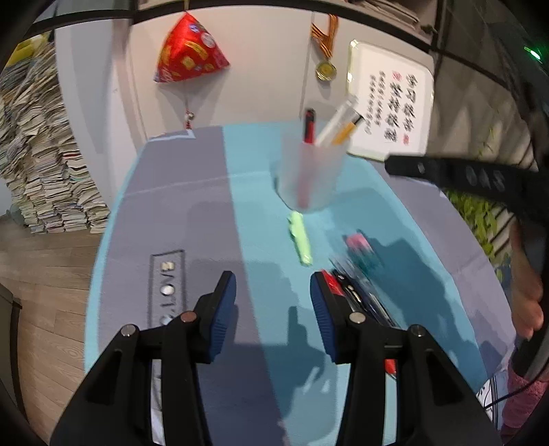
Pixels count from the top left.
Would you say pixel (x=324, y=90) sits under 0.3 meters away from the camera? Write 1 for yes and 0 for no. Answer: 0
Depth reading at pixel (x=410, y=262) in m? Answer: I'd say 0.22 meters.
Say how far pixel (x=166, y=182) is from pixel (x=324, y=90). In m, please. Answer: 0.56 meters
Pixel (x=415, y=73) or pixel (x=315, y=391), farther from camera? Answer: Pixel (x=415, y=73) is the farther one.
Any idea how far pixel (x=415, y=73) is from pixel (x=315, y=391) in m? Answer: roughly 0.53 meters
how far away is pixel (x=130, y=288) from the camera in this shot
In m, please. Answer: I'd estimate 0.17 meters.
